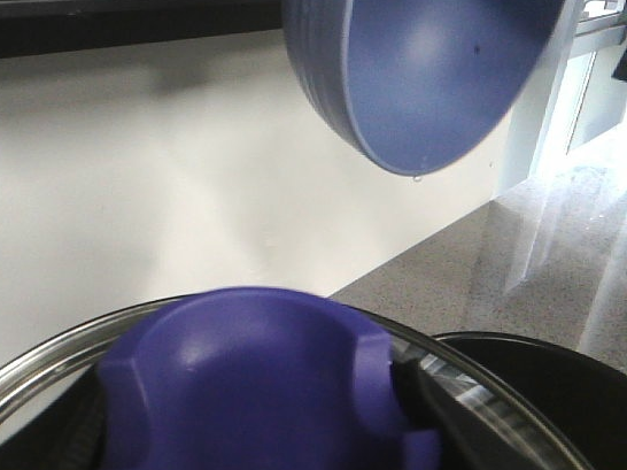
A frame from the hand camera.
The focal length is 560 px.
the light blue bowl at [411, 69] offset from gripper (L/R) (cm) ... 8.7 to the right
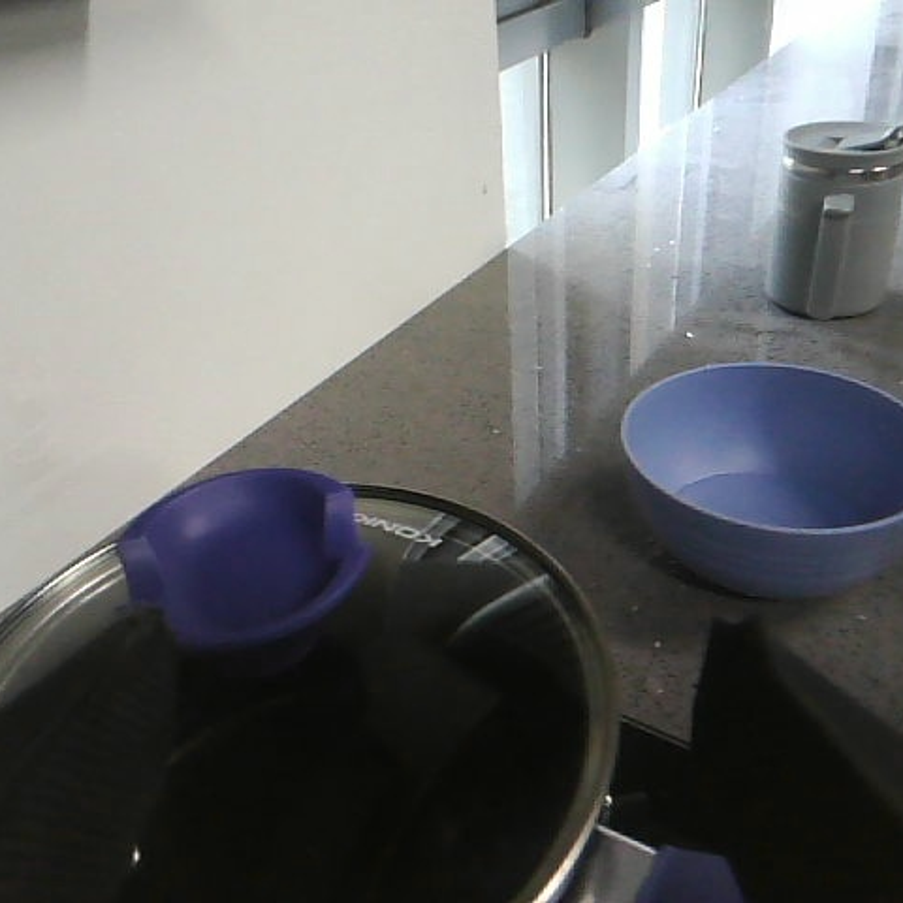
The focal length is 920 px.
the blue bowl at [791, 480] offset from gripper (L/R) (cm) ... 19.6 to the right
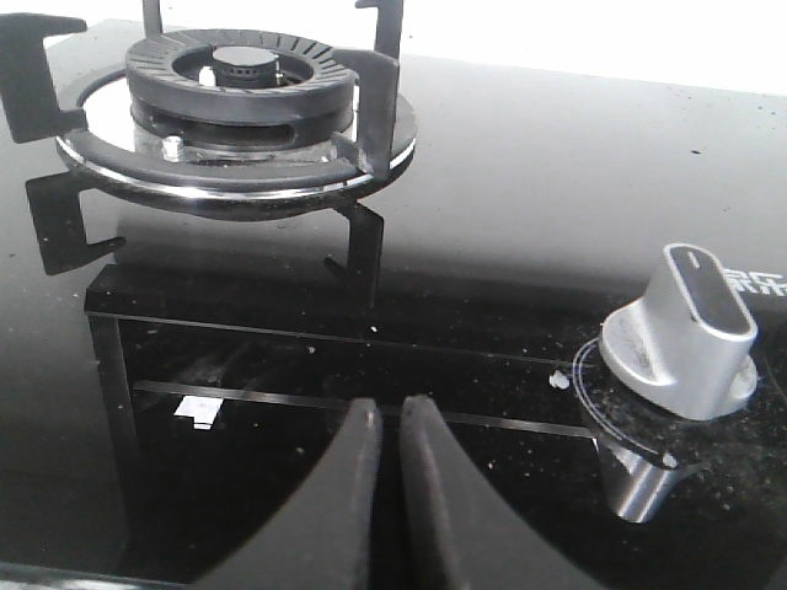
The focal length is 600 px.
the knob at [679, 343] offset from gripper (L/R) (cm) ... 7.4 to the right
